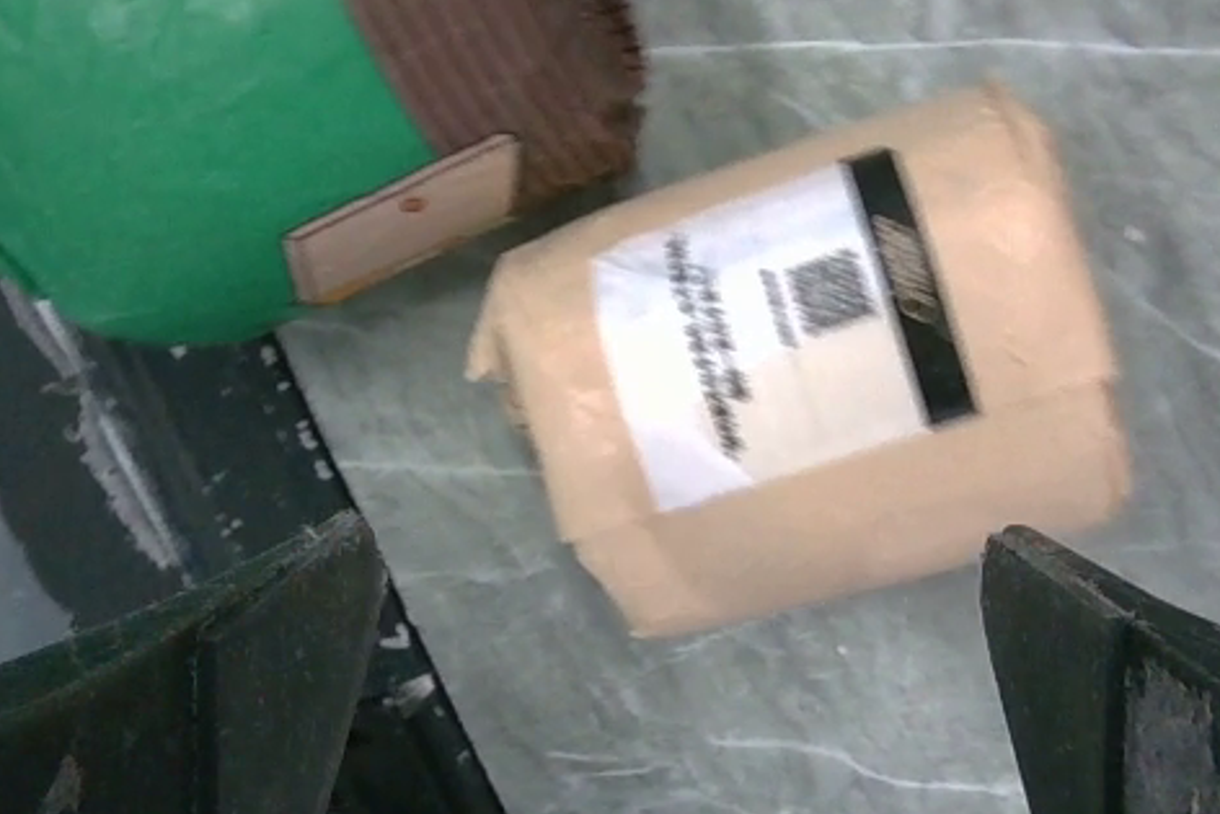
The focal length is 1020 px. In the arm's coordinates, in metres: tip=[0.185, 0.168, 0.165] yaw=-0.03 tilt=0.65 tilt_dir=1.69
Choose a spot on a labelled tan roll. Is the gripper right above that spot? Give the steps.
Labelled tan roll: at (805, 357)
Going straight down, the gripper lands at: (736, 432)
Offset right in the image ≈ 0.014 m
Offset up in the image ≈ 0.015 m
Image right, in the arm's axes = (cos(yaw), sin(yaw)) = (cos(-0.03), sin(-0.03)) = (1.000, -0.030)
Image up, in the arm's axes = (-sin(yaw), cos(yaw)) = (0.030, 1.000)
Move = offset right × image right + offset up × image up = 0.014 × (1.000, -0.030) + 0.015 × (0.030, 1.000) = (0.014, 0.015) m
Target = tip + move = (0.185, 0.168) + (0.014, 0.015) = (0.199, 0.183) m
Length of the move = √(0.014² + 0.015²) = 0.021 m
Lined up (within 0.02 m)? 0.021 ≥ 0.02, so no
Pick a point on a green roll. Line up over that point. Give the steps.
Green roll: at (161, 63)
Going straight down, the gripper lands at: (736, 432)
Offset right in the image ≈ -0.112 m
Offset up in the image ≈ 0.072 m
Image right, in the arm's axes = (cos(yaw), sin(yaw)) = (cos(-0.03), sin(-0.03)) = (1.000, -0.030)
Image up, in the arm's axes = (-sin(yaw), cos(yaw)) = (0.030, 1.000)
Move = offset right × image right + offset up × image up = -0.112 × (1.000, -0.030) + 0.072 × (0.030, 1.000) = (-0.110, 0.075) m
Target = tip + move = (0.185, 0.168) + (-0.110, 0.075) = (0.075, 0.243) m
Length of the move = √((-0.110)² + 0.075²) = 0.133 m
Lined up already (within 0.02 m)? 0.133 ≥ 0.02, so no
